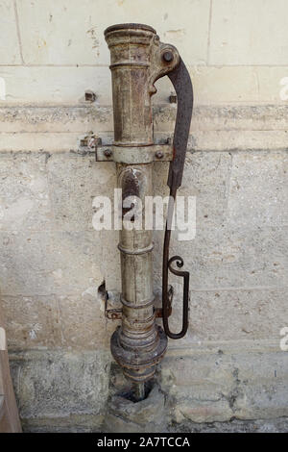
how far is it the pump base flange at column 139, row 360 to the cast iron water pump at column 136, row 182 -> around 0.65 m
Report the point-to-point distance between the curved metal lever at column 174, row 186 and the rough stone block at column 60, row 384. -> around 0.98 m
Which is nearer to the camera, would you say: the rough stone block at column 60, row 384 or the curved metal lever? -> the curved metal lever
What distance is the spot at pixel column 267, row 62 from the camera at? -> around 1.46 m
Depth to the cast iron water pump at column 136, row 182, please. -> around 1.34 m
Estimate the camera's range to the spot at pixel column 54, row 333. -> around 1.75 m
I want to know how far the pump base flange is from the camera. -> around 1.50 m
